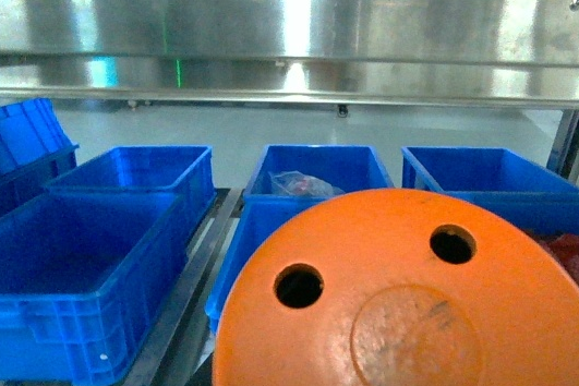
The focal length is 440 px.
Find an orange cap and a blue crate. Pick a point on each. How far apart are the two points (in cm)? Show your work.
Orange cap: at (399, 326), depth: about 7.7 cm
Blue crate: at (470, 173), depth: about 140.3 cm
Difference in the image plane: about 50.4 cm
Depth difference = 140.3 - 7.7 = 132.6 cm
Straight-line distance = sqrt(difference in the image plane^2 + depth difference^2) = sqrt(50.4^2 + 132.6^2) = 141.9 cm
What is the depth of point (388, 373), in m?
0.073
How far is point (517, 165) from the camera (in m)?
1.299
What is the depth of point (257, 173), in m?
1.113
